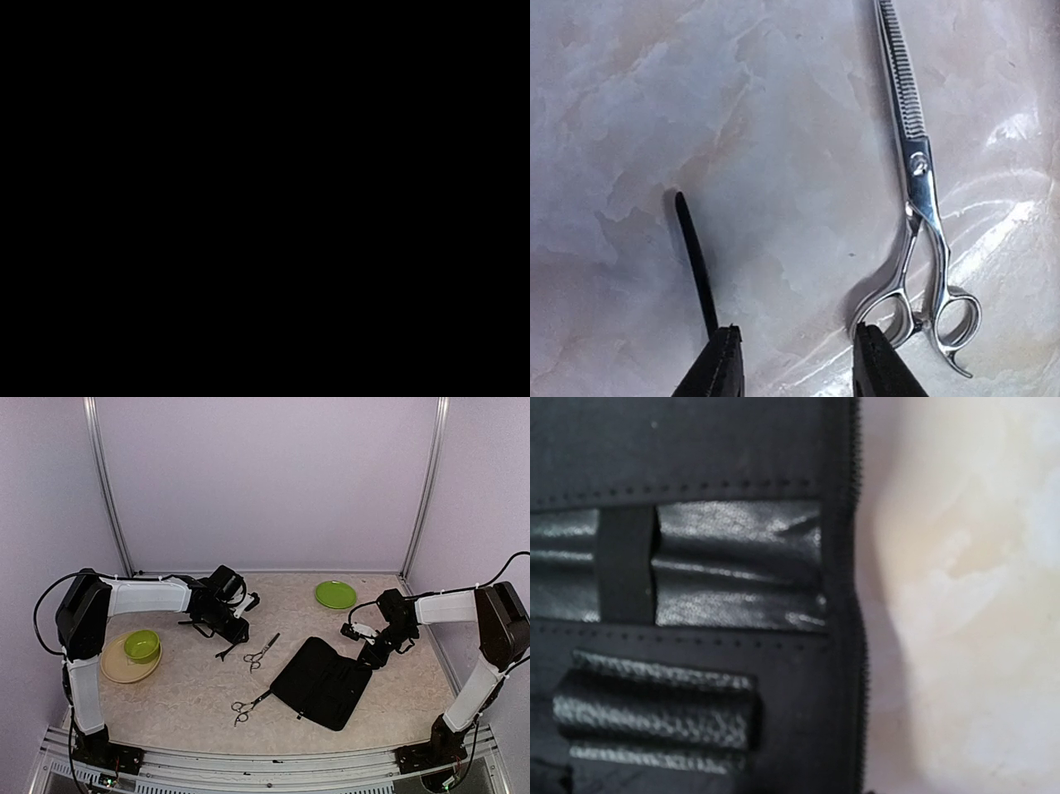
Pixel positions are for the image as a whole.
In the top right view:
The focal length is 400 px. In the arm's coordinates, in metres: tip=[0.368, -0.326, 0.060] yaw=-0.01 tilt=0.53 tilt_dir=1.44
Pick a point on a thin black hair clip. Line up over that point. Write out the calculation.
Thin black hair clip: at (694, 258)
Going straight down, the gripper lands at: (787, 290)
Offset right in the image: about -0.033 m
Offset up in the image: about 0.014 m
Image right, in the arm's axes = (cos(yaw), sin(yaw)) = (cos(-0.01), sin(-0.01)) = (1.000, -0.010)
Image up, in the arm's axes = (-sin(yaw), cos(yaw)) = (0.010, 1.000)
Move = offset right * image right + offset up * image up = -0.033 * (1.000, -0.010) + 0.014 * (0.010, 1.000) = (-0.033, 0.014) m
Target = tip + move = (0.368, -0.326) + (-0.033, 0.014) = (0.335, -0.312) m
Length of the move = sqrt((-0.033)^2 + 0.014^2) = 0.036 m
Lined up before the move (within 0.02 m)? 0.036 >= 0.02, so no
